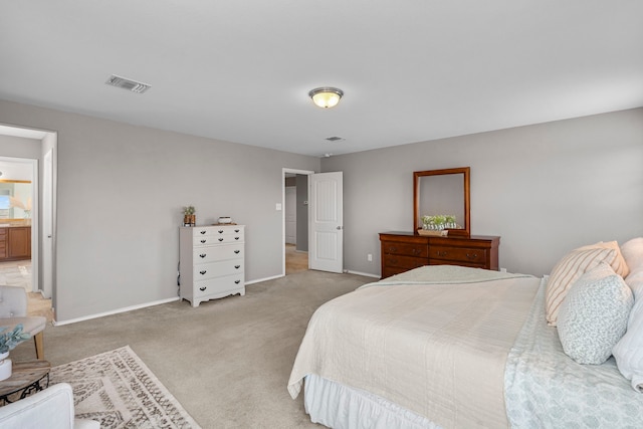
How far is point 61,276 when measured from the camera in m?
3.49

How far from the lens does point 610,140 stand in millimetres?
3639

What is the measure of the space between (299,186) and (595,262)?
25.8ft

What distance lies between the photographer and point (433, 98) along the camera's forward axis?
10.4 ft

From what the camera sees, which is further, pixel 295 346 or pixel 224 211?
pixel 224 211

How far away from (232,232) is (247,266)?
3.15ft

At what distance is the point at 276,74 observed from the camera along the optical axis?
2.59 m

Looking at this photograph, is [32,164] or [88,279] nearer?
[88,279]

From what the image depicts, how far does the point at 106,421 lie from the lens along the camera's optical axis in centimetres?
188

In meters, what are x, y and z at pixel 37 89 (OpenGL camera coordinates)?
(-2.63, 1.15, -2.87)

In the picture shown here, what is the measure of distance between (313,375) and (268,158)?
4.36 m

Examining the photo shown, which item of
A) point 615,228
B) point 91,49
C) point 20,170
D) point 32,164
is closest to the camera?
point 91,49

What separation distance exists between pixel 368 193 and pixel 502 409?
4.76 meters

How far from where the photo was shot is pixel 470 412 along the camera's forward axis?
130 centimetres

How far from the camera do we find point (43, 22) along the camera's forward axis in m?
1.87

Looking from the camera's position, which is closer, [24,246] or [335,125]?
[335,125]

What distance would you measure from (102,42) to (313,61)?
4.72 feet

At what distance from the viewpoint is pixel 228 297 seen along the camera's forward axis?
14.8ft

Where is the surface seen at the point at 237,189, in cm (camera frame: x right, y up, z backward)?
(-140, 42, -516)

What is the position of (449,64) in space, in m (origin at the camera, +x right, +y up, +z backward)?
(1.01, 1.18, -2.44)

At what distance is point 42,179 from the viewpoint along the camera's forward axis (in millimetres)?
4637

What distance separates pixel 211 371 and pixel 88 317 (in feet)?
7.23

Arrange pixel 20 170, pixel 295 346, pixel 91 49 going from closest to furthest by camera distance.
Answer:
pixel 91 49 < pixel 295 346 < pixel 20 170
